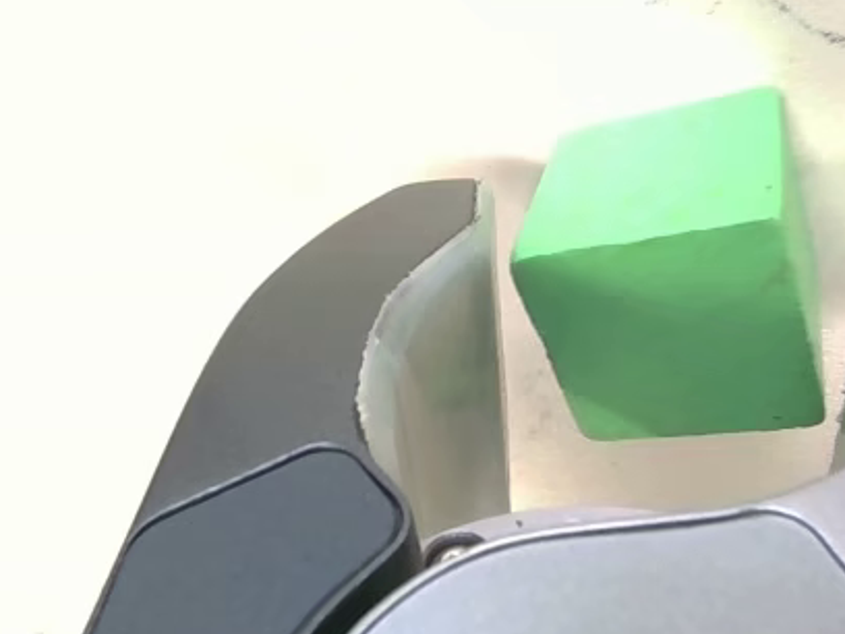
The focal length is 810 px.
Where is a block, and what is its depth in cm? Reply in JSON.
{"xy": [663, 251], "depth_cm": 11.0}
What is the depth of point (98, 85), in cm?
17.4
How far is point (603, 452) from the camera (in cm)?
20.2
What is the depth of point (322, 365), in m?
0.083
